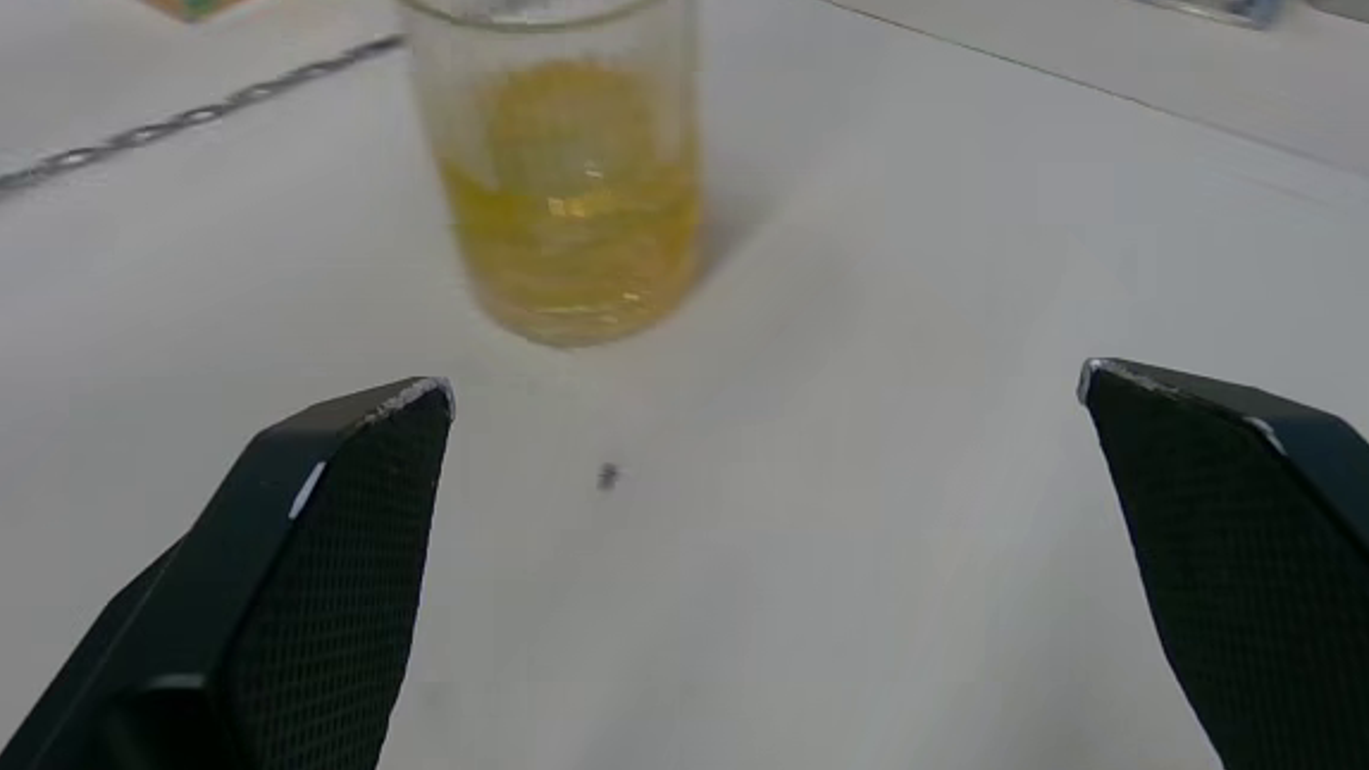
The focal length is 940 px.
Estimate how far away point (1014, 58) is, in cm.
34.9
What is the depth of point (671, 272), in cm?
25.2
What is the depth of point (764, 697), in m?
0.185
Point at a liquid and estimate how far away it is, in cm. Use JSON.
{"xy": [533, 220], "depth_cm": 22.5}
